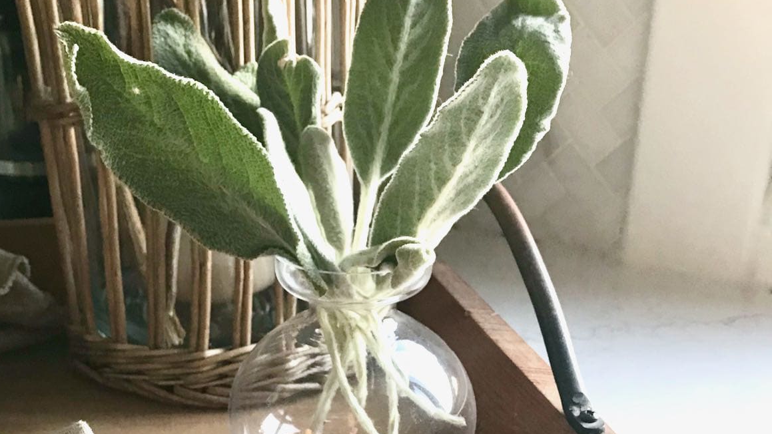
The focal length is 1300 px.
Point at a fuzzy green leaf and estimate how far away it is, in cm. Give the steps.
Pixel: (180, 149)
Edges: (58, 33), (308, 263)
Apparent span = √((308 - 58)² + (263 - 33)²) = 340 px
True span ≈ 11.5 cm
Distance = focal length · true span / apparent span = 1300 · 11.5 / 340 = 44.0 cm
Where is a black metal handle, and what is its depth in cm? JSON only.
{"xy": [546, 313], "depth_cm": 51.6}
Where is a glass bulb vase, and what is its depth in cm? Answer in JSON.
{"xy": [351, 395], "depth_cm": 49.0}
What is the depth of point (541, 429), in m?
0.52
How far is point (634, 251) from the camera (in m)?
0.74
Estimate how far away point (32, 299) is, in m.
0.64
